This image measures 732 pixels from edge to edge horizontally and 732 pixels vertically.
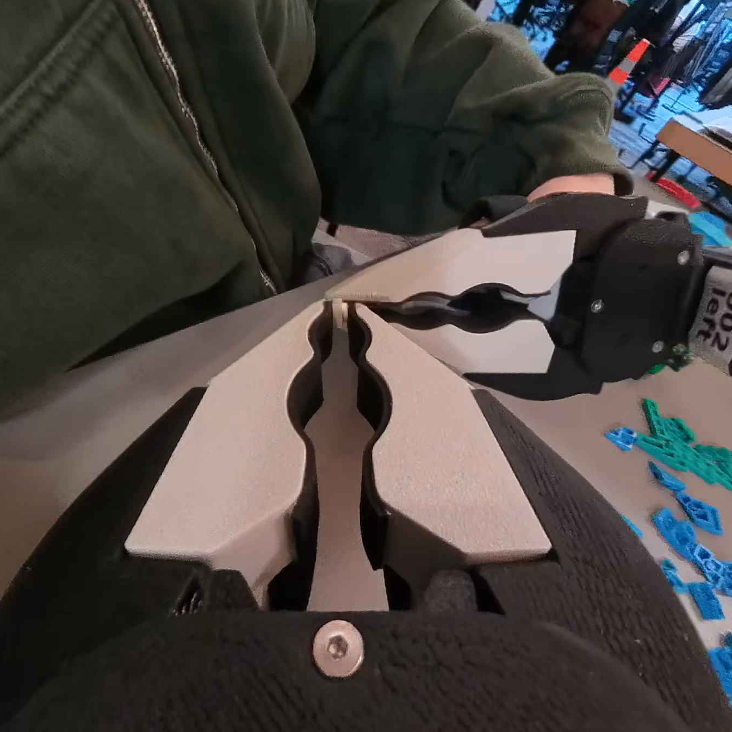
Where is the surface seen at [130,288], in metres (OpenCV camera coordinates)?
(-0.098, -0.033, 0.173)

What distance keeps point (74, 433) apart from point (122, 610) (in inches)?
5.69

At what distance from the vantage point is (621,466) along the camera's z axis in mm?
276

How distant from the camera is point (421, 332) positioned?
0.577ft

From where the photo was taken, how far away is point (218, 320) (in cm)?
23.4

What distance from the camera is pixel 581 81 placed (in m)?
0.221

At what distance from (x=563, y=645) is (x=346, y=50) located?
30.9 cm

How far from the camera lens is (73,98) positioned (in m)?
0.134

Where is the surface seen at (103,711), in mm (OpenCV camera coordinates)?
(-28, 36, 46)

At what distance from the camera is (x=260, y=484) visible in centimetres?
7.5

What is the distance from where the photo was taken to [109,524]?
6.7 cm

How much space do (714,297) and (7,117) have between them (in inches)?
10.34

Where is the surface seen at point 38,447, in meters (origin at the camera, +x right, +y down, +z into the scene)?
(-0.129, 0.031, 0.165)

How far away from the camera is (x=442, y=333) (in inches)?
7.05

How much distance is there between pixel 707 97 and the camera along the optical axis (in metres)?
1.475
